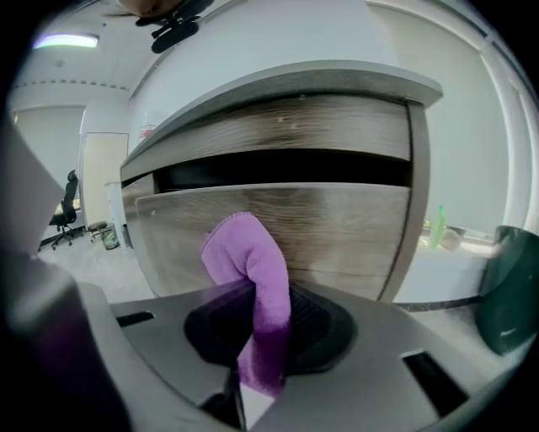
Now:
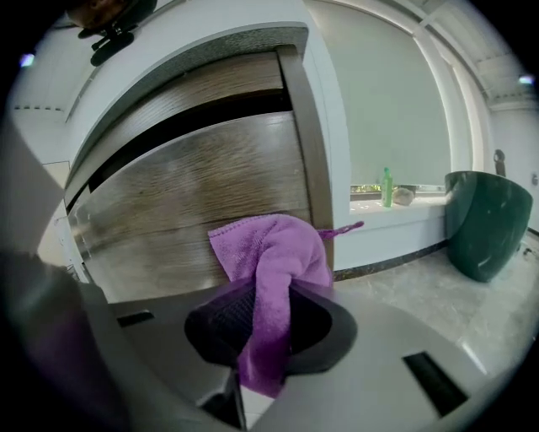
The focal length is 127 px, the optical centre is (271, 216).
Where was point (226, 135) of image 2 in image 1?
[348, 198]
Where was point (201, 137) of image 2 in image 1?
[321, 191]
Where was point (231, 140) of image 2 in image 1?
[350, 204]
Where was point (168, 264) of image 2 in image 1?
hidden
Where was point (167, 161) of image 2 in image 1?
[275, 203]
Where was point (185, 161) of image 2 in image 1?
[298, 211]
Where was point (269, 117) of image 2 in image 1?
[389, 190]
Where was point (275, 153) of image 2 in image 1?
[384, 227]
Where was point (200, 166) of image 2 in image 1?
[313, 221]
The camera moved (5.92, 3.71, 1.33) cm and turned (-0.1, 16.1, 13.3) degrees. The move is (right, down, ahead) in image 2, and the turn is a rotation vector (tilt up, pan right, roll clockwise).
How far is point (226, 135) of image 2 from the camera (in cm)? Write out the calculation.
Match in image 1: (348, 198)
Lens distortion: too large to triangulate
Depth ≈ 8.3 cm
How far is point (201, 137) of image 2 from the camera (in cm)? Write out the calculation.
Match in image 1: (321, 191)
Lens distortion: too large to triangulate
Depth ≈ 8.1 cm
